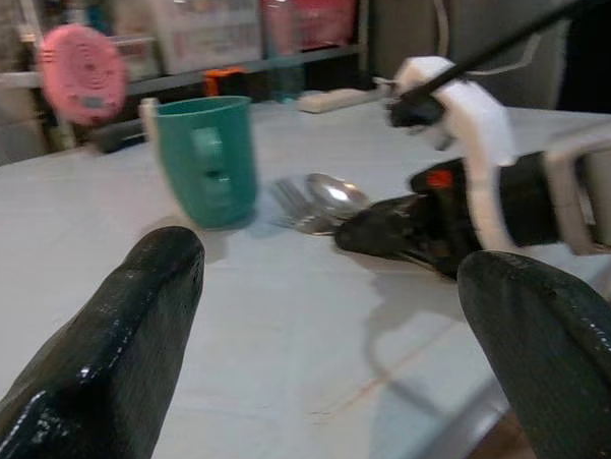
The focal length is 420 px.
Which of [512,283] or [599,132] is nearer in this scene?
[512,283]

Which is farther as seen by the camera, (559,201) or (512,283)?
(559,201)

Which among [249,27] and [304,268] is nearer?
[304,268]

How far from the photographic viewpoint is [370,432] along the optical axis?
161 millimetres

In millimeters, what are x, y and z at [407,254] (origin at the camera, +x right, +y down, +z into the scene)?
(63, 16, 255)

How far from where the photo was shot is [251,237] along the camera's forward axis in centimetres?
31.8

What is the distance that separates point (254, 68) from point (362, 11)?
0.332 meters

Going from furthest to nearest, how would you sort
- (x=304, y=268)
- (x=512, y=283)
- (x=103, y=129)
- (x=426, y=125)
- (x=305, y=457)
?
(x=103, y=129), (x=304, y=268), (x=426, y=125), (x=305, y=457), (x=512, y=283)

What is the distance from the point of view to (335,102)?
756 millimetres

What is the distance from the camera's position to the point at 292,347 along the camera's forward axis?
20.7cm

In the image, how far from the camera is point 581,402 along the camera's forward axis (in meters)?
0.061

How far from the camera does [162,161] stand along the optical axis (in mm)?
308

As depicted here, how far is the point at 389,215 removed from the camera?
0.810 feet

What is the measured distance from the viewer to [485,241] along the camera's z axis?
0.659 ft

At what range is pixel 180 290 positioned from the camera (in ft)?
0.271

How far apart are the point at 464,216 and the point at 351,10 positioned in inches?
36.16

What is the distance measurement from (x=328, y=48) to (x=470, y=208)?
87.3 centimetres

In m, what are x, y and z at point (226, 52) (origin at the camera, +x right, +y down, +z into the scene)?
(-0.162, -0.361, 0.842)

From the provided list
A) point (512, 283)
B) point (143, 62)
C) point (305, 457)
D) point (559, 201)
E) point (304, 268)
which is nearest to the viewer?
point (512, 283)

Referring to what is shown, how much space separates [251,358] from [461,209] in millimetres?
130

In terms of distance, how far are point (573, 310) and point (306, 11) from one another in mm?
974

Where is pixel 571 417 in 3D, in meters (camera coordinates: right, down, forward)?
(0.041, 0.029, 0.063)

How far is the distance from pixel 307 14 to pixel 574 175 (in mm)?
871
